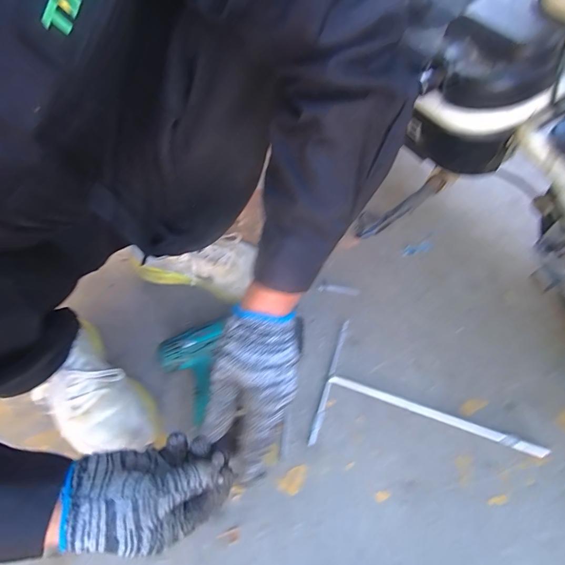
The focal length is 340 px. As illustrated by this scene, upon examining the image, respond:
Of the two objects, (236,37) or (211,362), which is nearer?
(236,37)

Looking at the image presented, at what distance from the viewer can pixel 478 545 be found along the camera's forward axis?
40.3 cm

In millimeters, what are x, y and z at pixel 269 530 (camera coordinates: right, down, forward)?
(-16, 305, 417)

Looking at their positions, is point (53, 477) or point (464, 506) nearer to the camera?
point (53, 477)

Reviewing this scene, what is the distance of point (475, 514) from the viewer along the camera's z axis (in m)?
0.420

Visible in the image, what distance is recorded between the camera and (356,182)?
0.273 m

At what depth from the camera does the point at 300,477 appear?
0.446m

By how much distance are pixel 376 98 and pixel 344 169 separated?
0.174 ft

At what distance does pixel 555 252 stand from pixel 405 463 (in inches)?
12.47

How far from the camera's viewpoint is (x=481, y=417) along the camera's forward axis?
0.470 meters

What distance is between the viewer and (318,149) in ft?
0.856

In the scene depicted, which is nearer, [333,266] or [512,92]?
[512,92]

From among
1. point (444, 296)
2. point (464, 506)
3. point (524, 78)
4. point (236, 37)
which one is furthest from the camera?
point (444, 296)

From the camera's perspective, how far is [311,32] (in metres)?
0.214

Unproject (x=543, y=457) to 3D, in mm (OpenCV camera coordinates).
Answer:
(338, 227, 439)

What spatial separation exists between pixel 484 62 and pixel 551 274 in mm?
255

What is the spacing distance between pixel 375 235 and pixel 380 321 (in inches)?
7.18

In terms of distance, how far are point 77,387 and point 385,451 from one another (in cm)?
41.7

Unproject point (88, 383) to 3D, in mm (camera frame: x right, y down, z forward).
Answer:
(-253, 131, 442)

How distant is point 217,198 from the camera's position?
431 millimetres

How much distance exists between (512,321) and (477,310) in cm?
5.2

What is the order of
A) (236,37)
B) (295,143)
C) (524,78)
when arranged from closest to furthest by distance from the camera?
1. (236,37)
2. (295,143)
3. (524,78)

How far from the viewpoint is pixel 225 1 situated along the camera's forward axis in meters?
0.194
